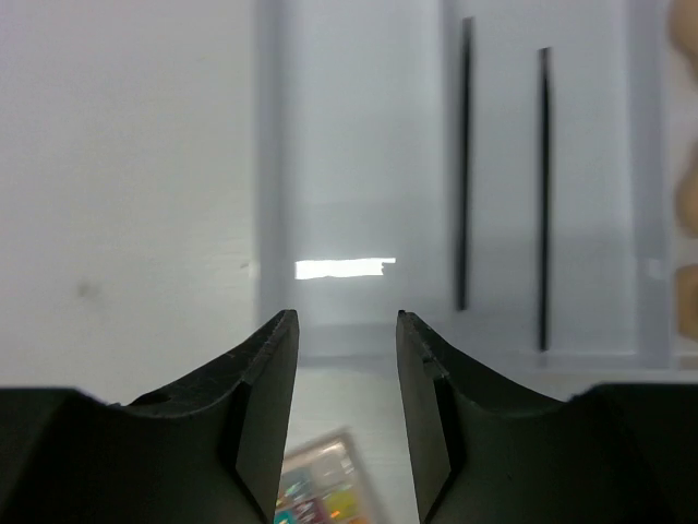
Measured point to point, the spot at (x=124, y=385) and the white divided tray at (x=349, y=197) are 0.18 m apart.
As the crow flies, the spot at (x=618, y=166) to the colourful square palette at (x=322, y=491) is 0.24 m.
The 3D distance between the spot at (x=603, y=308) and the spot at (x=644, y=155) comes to 0.08 m.
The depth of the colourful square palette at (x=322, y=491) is 0.25 m.
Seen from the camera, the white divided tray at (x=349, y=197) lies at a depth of 0.25 m.
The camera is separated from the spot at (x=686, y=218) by 0.21 m.
